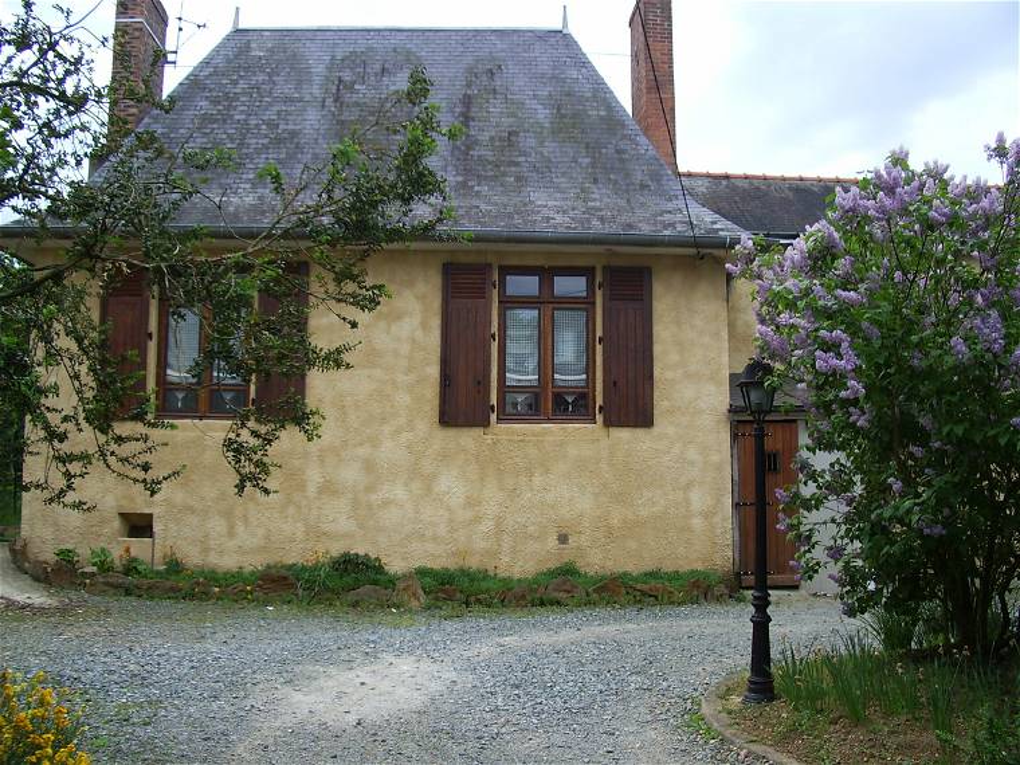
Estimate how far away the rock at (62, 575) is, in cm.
1021.9
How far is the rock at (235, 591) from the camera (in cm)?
1000.8
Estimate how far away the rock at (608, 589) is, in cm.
1014.8
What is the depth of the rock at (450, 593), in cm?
994.5
